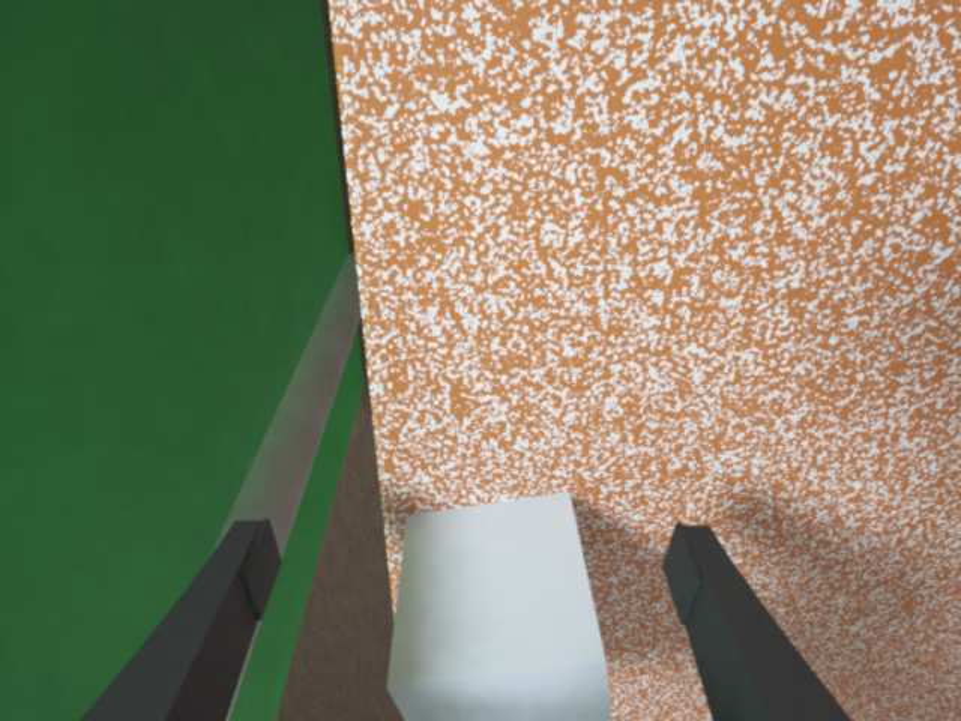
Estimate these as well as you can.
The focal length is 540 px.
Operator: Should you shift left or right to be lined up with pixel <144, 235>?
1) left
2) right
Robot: 1
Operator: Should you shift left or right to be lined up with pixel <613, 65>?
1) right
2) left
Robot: 1
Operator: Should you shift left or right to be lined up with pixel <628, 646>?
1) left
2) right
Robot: 2
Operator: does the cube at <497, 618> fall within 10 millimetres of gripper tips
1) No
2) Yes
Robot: 1
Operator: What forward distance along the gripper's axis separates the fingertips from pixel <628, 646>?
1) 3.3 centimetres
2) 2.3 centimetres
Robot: 1
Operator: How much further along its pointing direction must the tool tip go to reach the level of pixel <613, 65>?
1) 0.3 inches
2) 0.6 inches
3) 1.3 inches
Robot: 3
